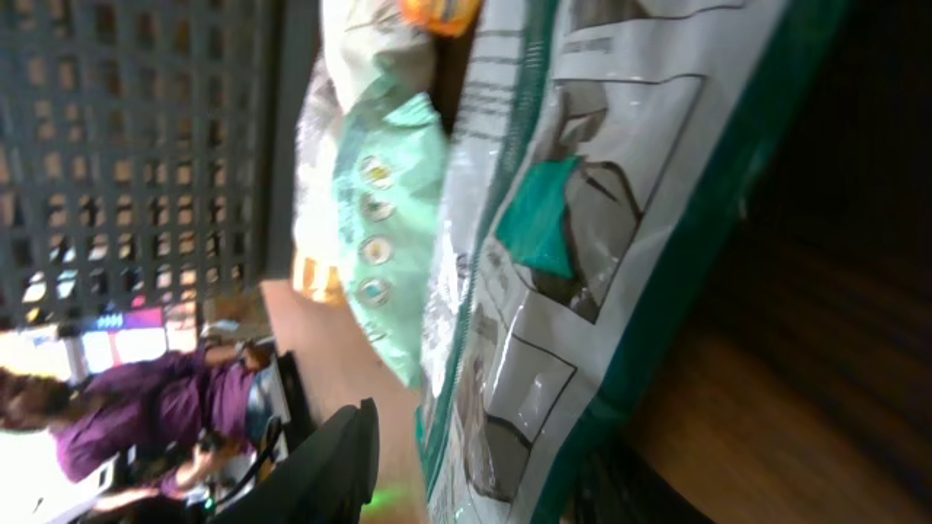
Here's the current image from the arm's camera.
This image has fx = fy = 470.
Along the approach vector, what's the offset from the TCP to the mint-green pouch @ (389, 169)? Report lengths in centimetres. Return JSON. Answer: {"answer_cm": 10.8}
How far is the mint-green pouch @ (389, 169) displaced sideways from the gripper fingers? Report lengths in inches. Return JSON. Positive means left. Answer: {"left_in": 1.1}
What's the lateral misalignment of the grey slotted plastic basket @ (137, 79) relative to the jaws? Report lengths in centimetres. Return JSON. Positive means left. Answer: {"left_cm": 24.9}
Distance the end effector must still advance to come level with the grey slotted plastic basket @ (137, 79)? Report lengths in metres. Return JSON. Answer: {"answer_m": 0.308}
